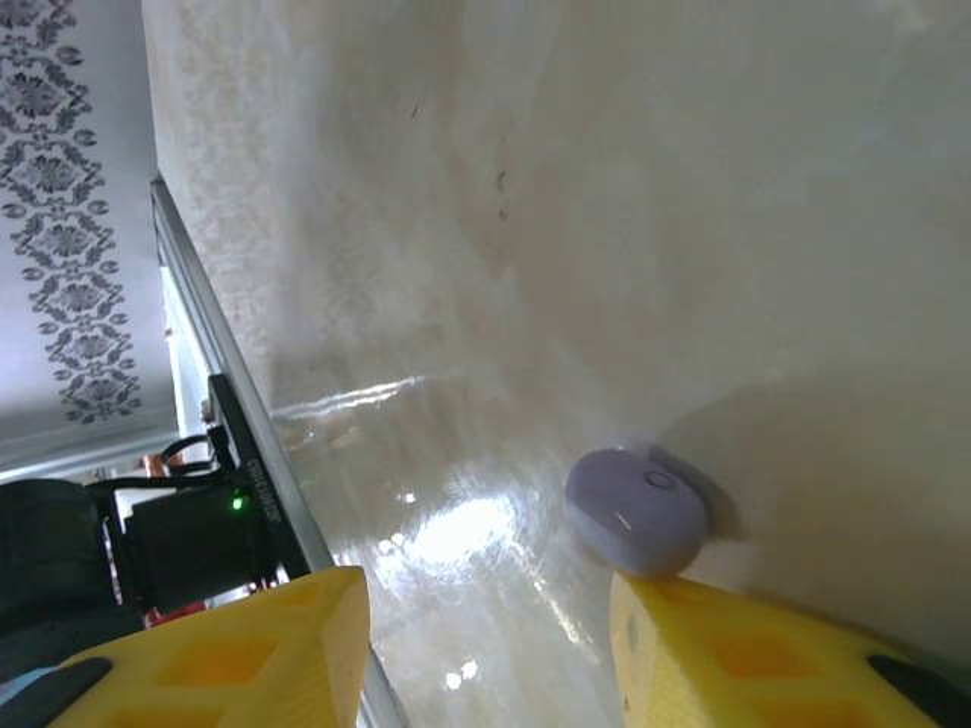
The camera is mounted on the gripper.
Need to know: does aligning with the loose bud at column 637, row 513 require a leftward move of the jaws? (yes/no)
No.
